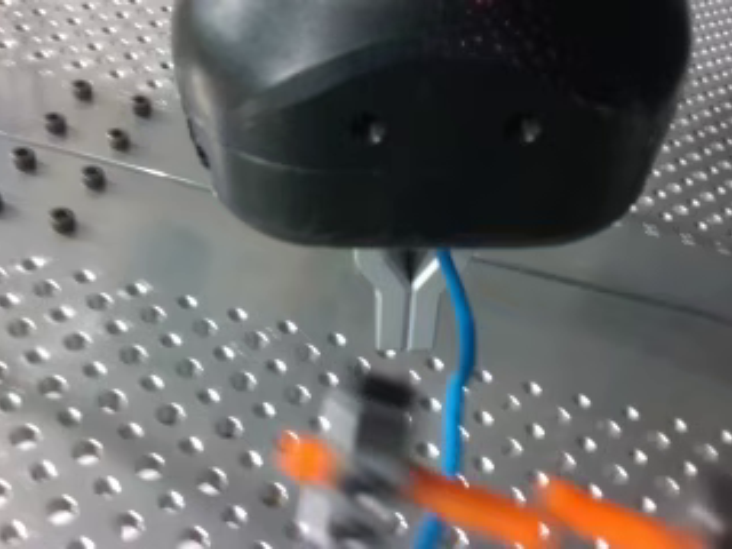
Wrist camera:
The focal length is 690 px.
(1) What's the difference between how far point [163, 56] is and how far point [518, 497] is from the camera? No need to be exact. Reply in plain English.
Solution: 6 in, approximately.
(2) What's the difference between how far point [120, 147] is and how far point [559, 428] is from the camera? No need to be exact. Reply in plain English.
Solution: 2 in, approximately.
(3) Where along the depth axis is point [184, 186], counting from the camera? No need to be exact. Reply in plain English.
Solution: The camera is 12 in from point [184, 186].
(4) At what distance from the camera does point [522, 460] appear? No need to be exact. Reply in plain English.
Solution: Around 10 in.
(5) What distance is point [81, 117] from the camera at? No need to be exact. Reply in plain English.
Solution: Somewhere near 13 in.
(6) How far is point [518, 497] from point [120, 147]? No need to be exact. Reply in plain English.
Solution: They're about 9 in apart.
